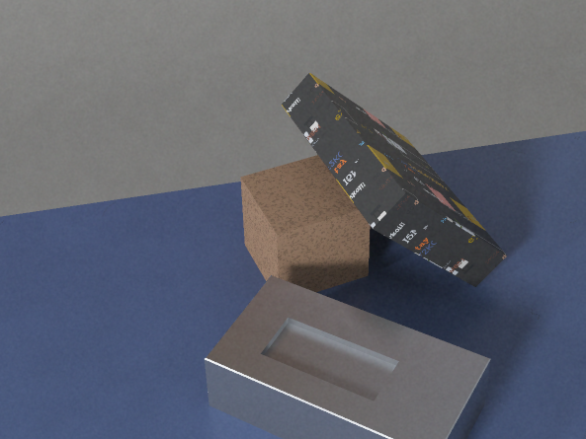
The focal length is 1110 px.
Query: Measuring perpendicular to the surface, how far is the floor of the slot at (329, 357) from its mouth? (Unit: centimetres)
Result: 0.3
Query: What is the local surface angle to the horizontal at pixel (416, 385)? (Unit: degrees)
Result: 0
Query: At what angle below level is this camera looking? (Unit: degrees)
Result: 42
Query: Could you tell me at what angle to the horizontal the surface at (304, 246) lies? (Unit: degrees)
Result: 90
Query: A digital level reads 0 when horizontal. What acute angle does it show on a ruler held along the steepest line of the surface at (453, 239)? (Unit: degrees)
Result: 90
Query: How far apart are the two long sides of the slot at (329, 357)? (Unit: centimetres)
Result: 2.5
